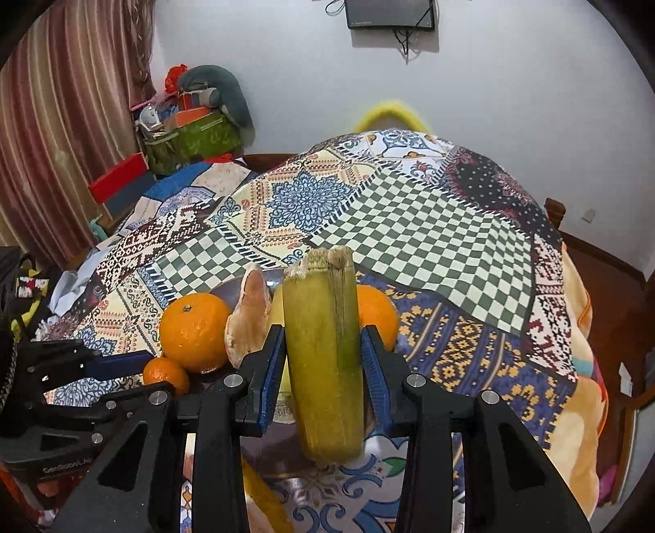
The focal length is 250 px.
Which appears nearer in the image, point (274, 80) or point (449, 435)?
point (449, 435)

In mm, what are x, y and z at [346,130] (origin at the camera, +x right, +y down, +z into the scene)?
(145, -759, 1206)

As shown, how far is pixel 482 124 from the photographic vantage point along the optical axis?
851 millimetres

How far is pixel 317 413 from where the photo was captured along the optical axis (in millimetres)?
100

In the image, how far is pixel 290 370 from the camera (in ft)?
0.35

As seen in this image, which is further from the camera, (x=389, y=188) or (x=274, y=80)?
(x=274, y=80)

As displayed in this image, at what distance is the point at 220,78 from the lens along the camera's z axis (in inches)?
42.12

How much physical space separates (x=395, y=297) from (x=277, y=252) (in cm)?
14.3

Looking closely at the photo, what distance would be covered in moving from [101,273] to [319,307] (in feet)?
1.34

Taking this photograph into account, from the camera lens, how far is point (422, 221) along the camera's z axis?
0.30 meters

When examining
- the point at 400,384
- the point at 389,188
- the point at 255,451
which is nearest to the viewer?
the point at 400,384

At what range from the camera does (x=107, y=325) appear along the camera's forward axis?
21.1cm

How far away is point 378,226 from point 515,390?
0.782 feet

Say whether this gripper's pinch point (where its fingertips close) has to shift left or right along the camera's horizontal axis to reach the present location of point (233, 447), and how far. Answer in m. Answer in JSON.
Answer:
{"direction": "left", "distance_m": 0.024}

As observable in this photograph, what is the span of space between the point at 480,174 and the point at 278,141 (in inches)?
53.42

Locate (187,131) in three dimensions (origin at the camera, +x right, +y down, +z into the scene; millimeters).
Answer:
(-740, -782, 1115)

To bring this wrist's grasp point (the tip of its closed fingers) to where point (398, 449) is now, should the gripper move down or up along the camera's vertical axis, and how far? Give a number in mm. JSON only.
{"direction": "down", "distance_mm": 78}

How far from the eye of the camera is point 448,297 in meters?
0.22

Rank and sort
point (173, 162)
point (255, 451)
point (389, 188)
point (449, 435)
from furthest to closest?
point (173, 162) → point (389, 188) → point (255, 451) → point (449, 435)

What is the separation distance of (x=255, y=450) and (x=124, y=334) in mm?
193

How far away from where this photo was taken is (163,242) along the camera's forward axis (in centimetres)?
31.1

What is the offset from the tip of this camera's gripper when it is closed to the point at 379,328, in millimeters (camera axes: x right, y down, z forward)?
(37, 0, 27)

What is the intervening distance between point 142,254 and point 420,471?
0.39 m

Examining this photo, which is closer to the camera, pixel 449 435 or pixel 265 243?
pixel 449 435

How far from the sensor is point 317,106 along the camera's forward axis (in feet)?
3.80

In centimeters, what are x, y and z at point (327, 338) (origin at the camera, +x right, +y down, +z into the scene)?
(0.3, 2.7, 9.9)

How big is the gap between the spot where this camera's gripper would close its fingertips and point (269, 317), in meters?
0.08
